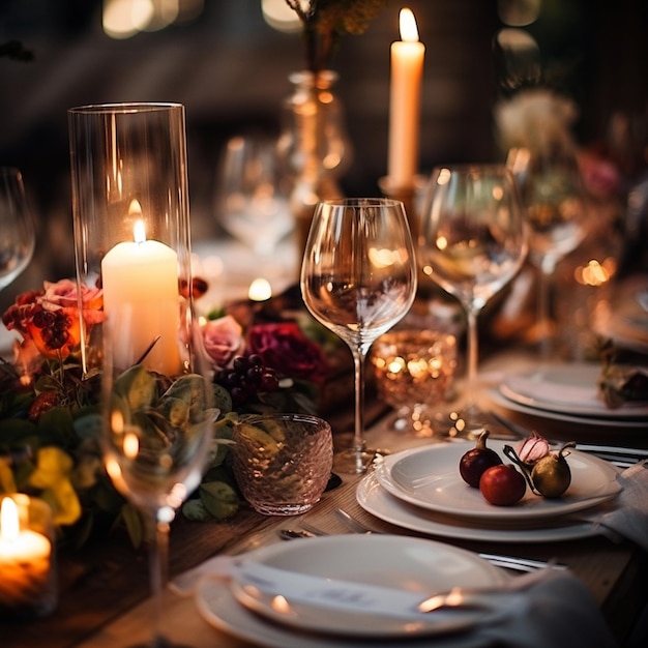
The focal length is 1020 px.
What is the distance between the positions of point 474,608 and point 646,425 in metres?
0.61

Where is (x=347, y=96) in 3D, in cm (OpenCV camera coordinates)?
(15, -144, 645)

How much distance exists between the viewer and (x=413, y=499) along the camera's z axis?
102 cm

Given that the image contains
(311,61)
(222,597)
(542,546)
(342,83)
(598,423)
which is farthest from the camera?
(342,83)

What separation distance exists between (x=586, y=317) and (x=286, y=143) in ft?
2.55

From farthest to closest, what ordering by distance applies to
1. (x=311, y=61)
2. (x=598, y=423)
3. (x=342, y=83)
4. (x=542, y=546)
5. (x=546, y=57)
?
(x=342, y=83) → (x=546, y=57) → (x=311, y=61) → (x=598, y=423) → (x=542, y=546)

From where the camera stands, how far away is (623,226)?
2.49 m

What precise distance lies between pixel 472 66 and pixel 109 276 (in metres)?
5.31

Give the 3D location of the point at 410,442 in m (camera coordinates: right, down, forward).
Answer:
(0.11, 0.16, 1.35)

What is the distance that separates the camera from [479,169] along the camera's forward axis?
1452 mm

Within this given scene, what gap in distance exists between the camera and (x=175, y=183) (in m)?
1.21

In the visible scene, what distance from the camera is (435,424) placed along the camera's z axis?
4.65 feet

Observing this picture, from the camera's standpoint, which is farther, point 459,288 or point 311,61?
point 311,61

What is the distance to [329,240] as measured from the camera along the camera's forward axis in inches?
45.1

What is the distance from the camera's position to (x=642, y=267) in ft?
8.73

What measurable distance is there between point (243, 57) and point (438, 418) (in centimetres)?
551

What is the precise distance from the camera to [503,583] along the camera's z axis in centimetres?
84

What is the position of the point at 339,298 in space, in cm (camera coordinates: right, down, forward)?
(2, -3, 117)

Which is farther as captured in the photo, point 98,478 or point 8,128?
point 8,128

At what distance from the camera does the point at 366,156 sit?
20.7 ft

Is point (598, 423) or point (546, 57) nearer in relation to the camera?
point (598, 423)

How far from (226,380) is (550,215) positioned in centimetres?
91

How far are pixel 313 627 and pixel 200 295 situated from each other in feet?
2.18
